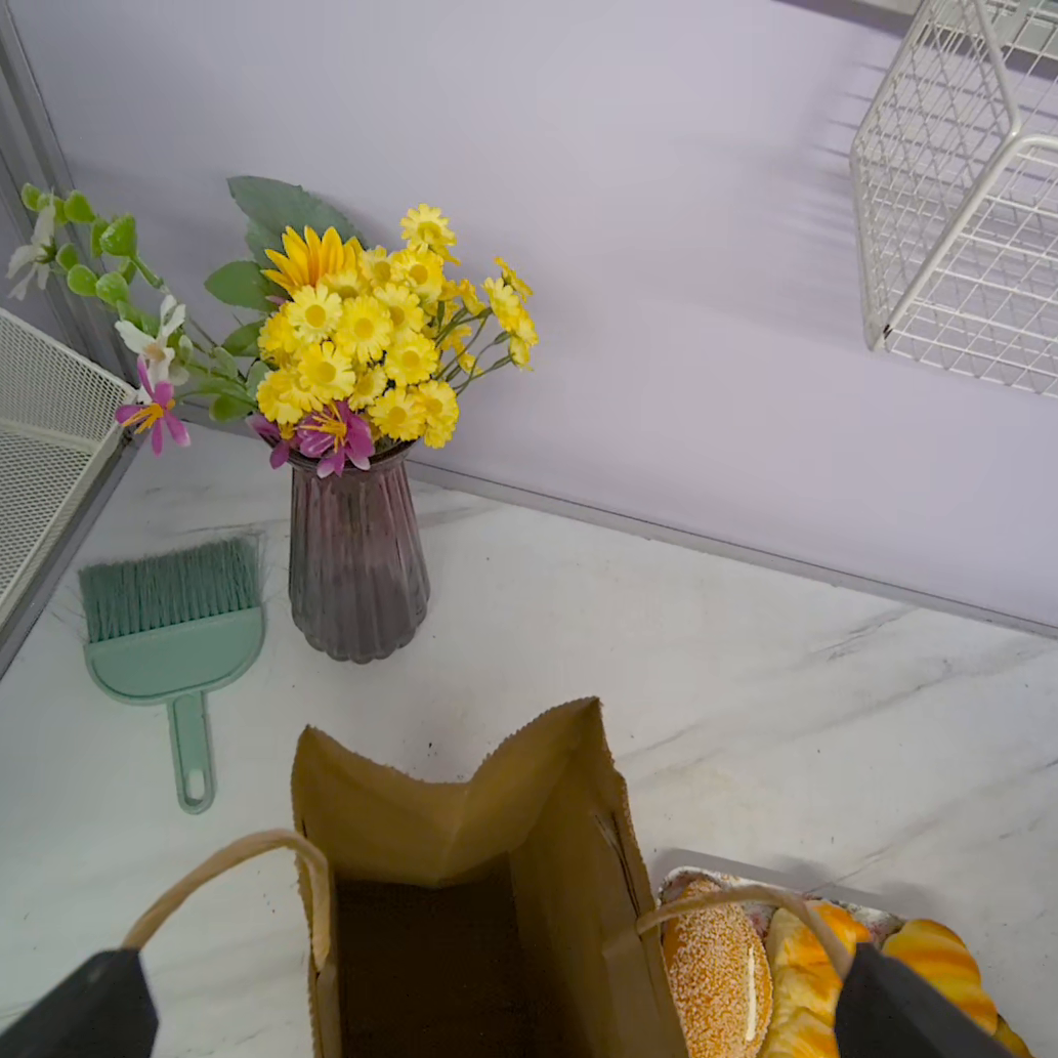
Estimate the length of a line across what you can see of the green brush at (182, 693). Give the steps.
Real span ~ 19.1 cm
Endpoints: (163, 555), (199, 812)
Apparent span = sqrt((199 - 163)**2 + (812 - 555)**2) = 260 px
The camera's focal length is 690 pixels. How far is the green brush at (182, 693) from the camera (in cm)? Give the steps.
Depth = focal length * real span / apparent span = 690 * 19.1 / 260 = 50.7 cm
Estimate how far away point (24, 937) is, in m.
0.408
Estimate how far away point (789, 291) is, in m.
0.448
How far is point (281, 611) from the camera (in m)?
0.534
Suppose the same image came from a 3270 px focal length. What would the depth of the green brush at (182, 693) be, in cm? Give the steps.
Depth = focal length * real span / apparent span = 3270 * 19.1 / 260 = 240.2 cm
